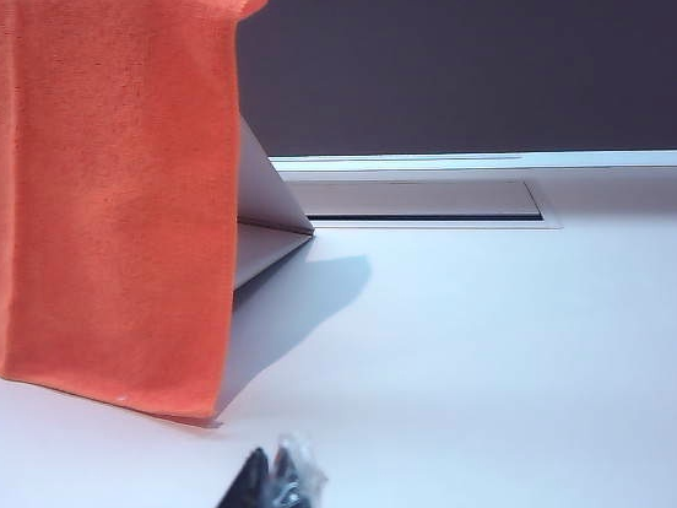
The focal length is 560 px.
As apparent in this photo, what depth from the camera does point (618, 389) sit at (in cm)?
32.2

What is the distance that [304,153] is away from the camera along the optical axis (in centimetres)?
63.8

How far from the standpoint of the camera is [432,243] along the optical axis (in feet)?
1.587

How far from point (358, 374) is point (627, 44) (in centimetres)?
43.9

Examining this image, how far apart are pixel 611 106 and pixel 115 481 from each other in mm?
561

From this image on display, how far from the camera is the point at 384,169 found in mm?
636

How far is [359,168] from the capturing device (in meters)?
0.640

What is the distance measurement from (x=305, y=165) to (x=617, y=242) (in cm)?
33.4

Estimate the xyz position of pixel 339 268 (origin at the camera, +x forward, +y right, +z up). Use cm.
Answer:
(45.3, 0.0, -1.1)

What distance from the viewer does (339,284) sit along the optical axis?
0.432 meters

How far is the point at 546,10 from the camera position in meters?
0.538

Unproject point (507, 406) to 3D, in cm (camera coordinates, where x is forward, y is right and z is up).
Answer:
(31.3, 9.3, -8.4)

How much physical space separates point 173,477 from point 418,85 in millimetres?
453

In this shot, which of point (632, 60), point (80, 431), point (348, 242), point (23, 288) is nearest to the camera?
point (80, 431)

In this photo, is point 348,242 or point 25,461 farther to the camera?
point 348,242

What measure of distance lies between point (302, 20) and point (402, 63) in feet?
0.366

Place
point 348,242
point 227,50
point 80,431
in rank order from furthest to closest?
point 348,242, point 80,431, point 227,50

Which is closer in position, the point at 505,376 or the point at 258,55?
the point at 505,376

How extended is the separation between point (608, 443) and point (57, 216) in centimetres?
32.9

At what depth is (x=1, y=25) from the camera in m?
0.315

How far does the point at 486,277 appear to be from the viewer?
43.2 cm

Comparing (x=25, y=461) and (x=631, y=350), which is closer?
(x=25, y=461)

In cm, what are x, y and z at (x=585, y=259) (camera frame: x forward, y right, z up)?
(44.9, 19.6, -0.4)
